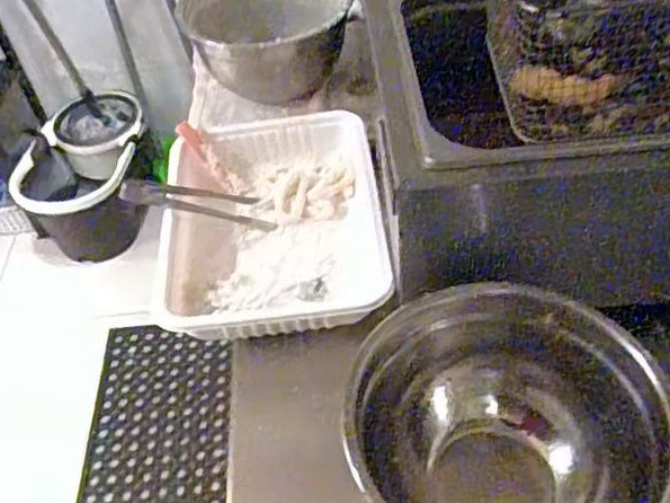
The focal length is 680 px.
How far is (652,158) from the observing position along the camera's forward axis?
446 mm

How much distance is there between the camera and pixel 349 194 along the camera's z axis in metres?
0.67

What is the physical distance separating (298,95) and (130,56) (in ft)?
3.75

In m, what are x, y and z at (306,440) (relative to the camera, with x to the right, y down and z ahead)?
(-0.024, 0.163, 0.591)

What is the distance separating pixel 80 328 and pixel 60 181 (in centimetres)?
41.1

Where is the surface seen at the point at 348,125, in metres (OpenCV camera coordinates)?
(0.014, -0.129, 0.702)

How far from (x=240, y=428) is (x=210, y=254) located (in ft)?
0.53

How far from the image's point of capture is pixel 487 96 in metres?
0.73

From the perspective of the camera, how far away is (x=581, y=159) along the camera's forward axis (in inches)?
17.81

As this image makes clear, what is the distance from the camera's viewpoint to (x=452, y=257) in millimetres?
471

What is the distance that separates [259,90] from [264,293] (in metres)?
0.30

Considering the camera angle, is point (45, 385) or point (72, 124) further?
point (45, 385)

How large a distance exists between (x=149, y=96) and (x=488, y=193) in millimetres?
1591

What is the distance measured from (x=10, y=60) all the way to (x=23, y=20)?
4.87 inches

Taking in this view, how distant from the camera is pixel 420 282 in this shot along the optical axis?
47.3cm

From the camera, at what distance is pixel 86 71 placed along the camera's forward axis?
1890 millimetres

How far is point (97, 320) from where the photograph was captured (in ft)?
6.10

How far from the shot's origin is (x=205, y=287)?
0.60m

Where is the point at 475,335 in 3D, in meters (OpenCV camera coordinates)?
(0.097, 0.058, 0.471)

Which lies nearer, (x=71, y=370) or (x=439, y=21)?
(x=439, y=21)

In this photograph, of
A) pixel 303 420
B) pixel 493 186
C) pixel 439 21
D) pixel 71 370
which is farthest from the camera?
pixel 71 370

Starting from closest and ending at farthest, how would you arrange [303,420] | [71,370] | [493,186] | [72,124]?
[493,186] < [303,420] < [72,124] < [71,370]
